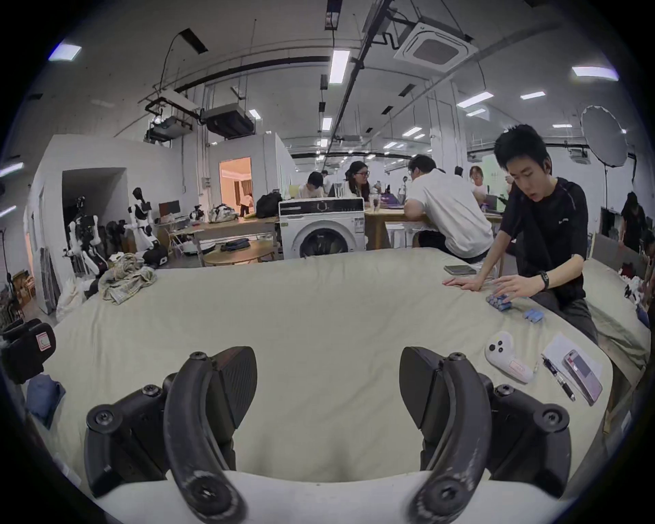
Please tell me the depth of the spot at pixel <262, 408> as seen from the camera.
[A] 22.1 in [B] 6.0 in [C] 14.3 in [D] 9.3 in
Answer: [D]
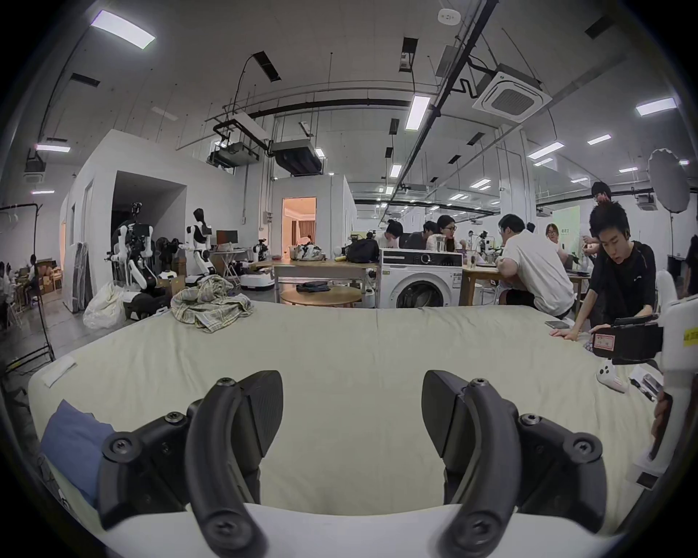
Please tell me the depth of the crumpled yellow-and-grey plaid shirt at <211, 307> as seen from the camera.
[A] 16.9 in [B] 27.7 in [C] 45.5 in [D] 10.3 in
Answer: [B]
